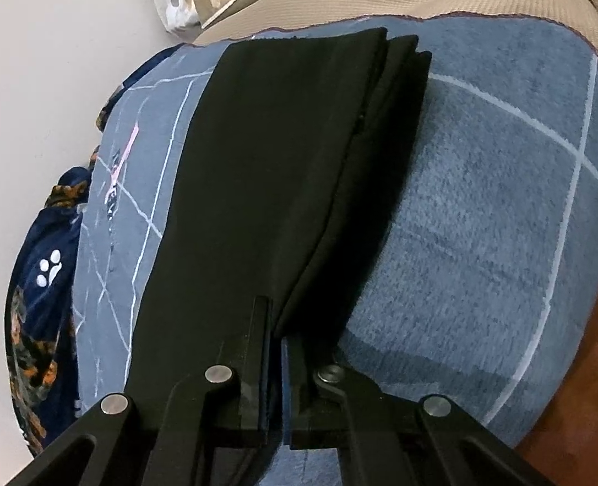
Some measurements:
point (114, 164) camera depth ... 37.1 centimetres.
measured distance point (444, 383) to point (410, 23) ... 14.0 centimetres.
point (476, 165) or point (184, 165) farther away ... Point (184, 165).
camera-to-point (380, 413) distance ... 6.8 centimetres.
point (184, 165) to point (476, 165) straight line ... 14.1 centimetres.
